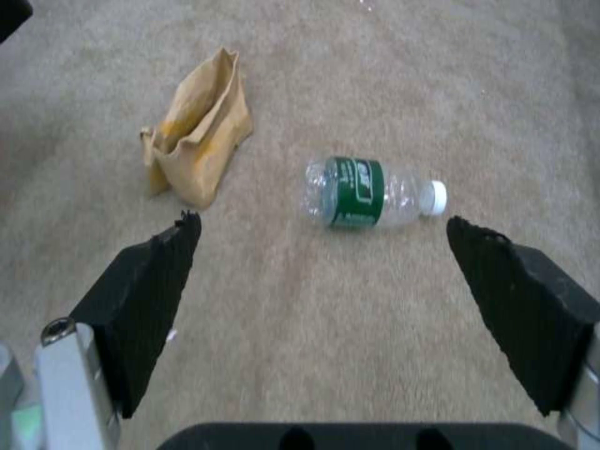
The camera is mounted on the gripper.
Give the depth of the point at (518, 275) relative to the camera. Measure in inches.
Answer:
Maybe 3.5 inches.
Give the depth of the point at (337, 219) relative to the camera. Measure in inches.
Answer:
Maybe 12.1 inches.
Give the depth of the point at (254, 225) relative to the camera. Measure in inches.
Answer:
Maybe 12.5 inches.
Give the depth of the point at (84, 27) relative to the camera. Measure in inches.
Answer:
Maybe 17.7 inches.
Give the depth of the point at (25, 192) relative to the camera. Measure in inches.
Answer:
Maybe 12.3 inches.
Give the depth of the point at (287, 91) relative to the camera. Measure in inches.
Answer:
Maybe 16.7 inches.
